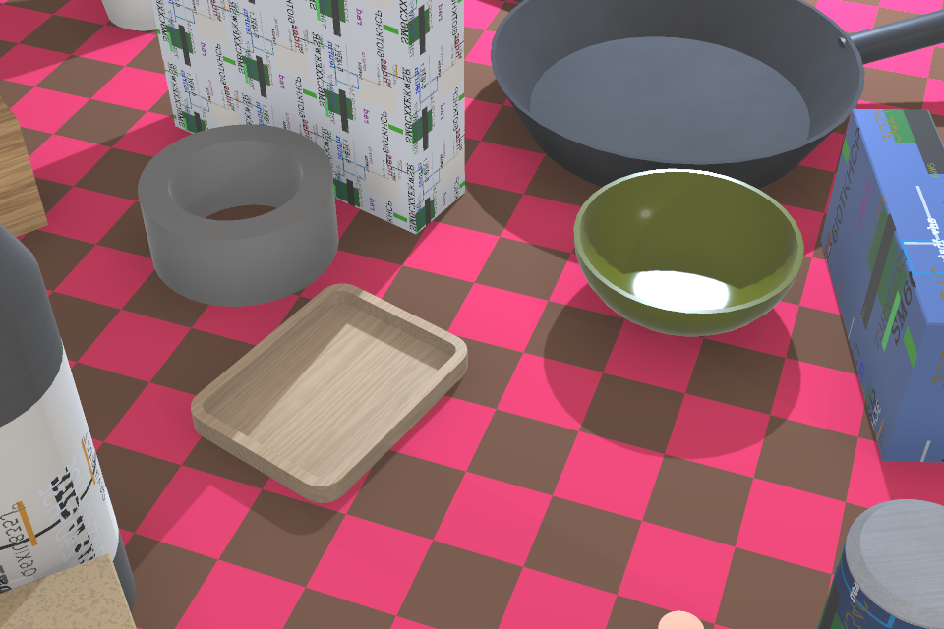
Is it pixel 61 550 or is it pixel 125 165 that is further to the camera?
pixel 125 165

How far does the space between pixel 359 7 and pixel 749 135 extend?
11.36 inches

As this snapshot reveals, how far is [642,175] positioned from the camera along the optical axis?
73.7cm

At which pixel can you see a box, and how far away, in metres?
[893,274], 0.619 metres

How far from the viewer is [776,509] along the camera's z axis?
612 mm

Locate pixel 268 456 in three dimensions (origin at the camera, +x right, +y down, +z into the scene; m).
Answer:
(-0.098, 0.069, 0.620)

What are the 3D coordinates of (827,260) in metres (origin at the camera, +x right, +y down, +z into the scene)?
(0.206, -0.031, 0.743)

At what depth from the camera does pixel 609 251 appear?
73.3cm

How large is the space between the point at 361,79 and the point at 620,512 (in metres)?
0.282

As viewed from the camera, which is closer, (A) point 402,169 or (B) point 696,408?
(B) point 696,408

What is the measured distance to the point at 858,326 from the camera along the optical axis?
67.7 centimetres

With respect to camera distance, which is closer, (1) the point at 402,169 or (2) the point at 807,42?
(1) the point at 402,169

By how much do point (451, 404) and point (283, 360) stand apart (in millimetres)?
95

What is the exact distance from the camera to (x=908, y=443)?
2.045ft

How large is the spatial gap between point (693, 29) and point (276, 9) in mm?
336

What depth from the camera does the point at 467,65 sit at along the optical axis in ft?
2.966

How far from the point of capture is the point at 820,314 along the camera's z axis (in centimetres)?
71.3

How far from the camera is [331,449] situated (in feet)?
2.086
